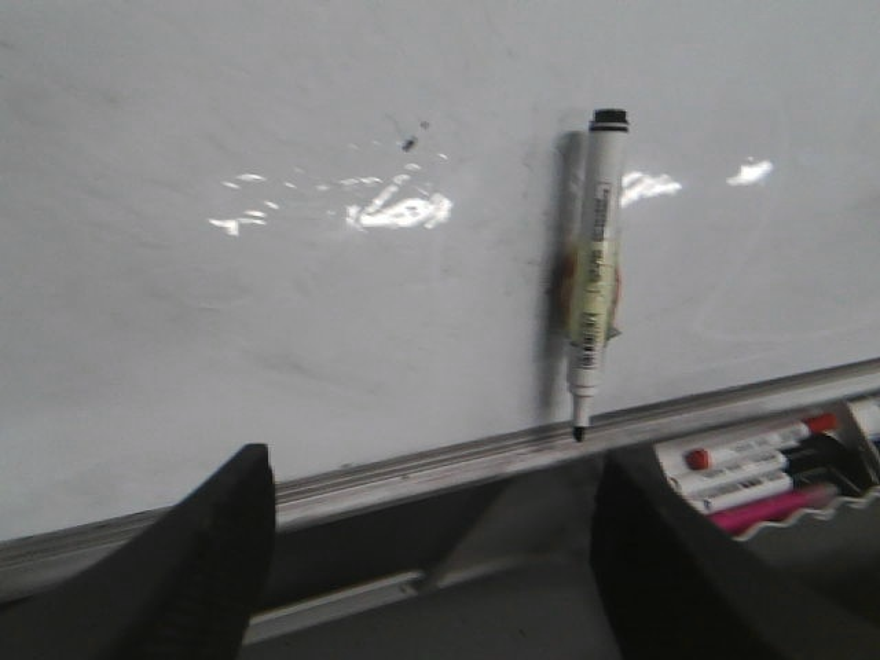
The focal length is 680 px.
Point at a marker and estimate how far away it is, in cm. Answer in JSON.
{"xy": [594, 289], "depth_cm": 27.4}
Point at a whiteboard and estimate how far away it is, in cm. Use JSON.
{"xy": [279, 237], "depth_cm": 24.2}
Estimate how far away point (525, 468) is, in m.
0.30
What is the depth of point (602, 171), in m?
0.27
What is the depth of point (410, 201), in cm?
25.9
